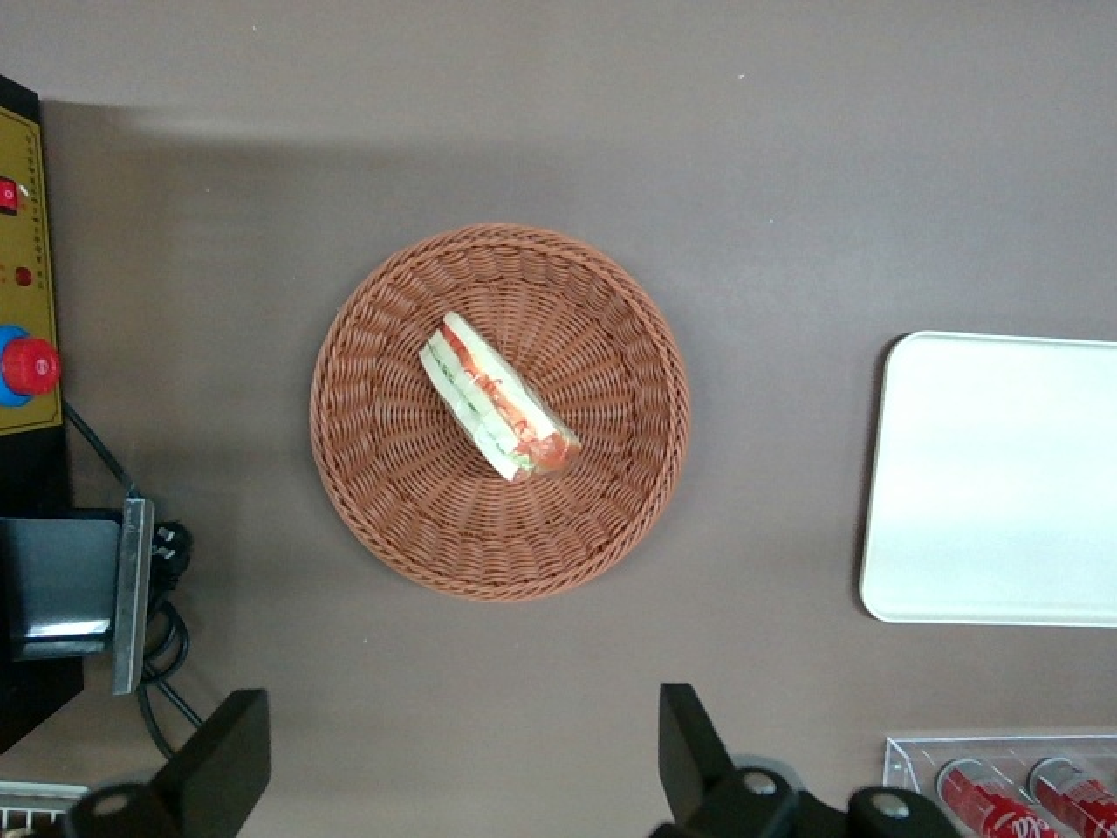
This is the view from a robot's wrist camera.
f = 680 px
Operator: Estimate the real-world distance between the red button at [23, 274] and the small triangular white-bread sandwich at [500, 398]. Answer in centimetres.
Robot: 37.1 centimetres
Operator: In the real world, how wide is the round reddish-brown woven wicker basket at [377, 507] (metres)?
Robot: 0.292 metres
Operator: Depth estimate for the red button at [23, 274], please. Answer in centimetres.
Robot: 50.1 centimetres
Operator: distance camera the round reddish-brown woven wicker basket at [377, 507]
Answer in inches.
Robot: 21.5 inches
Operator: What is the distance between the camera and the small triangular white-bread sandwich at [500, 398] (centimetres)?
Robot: 47.2 centimetres
